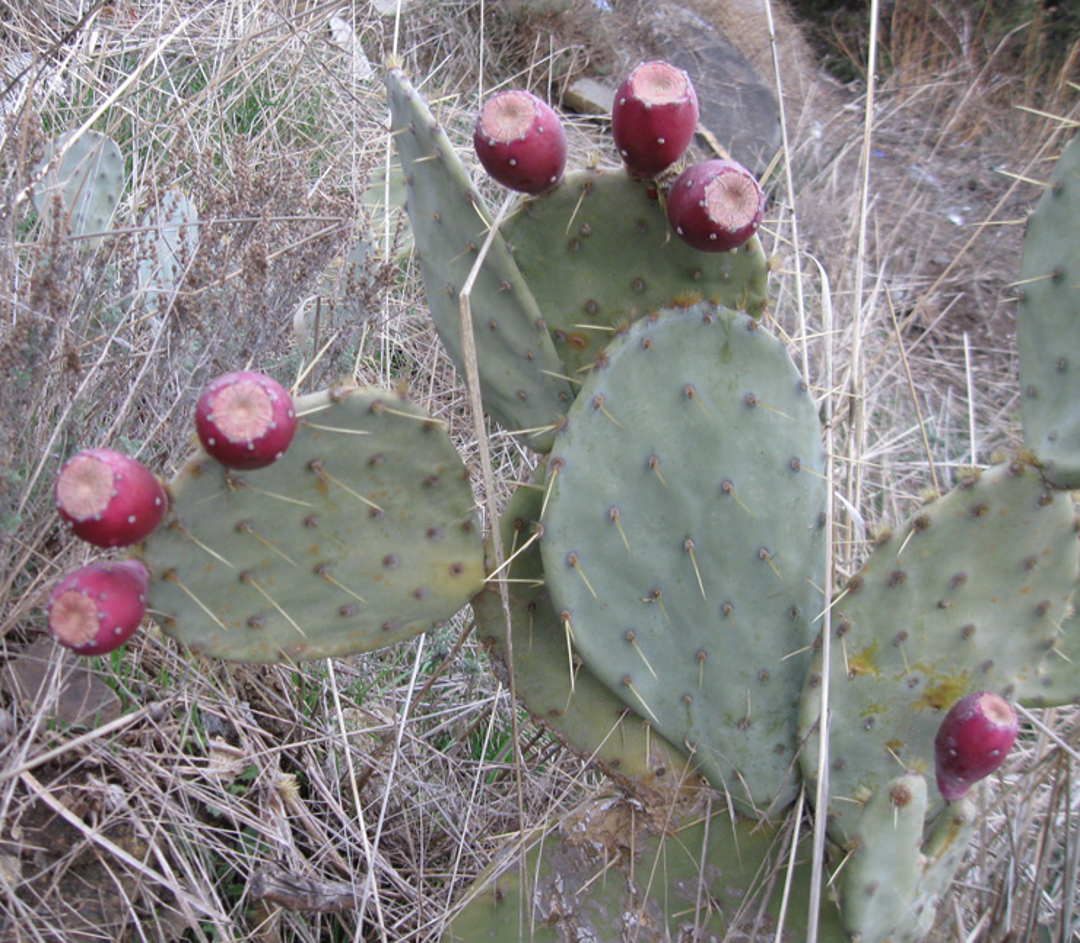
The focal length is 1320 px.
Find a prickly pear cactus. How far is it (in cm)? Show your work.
Position in the image: (693, 540)
Edges: (667, 313), (737, 807)
Size in the image = sqrt((737 - 667)^2 + (807 - 313)^2) = 499 px
Physical size: about 22.7 cm
Distance from the camera = focal length * physical size / size in the image = 1320 * 22.7 / 499 = 60.0 cm
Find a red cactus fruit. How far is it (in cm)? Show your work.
Position in the image: (654, 117)
Edges: (642, 175), (664, 63)
Size in the image = sqrt((664 - 642)^2 + (175 - 63)^2) = 114 px
Physical size: about 4.8 cm
Distance from the camera = focal length * physical size / size in the image = 1320 * 4.8 / 114 = 55.6 cm
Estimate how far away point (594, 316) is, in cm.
64.1
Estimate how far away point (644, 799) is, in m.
0.632
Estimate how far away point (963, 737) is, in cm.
53.9
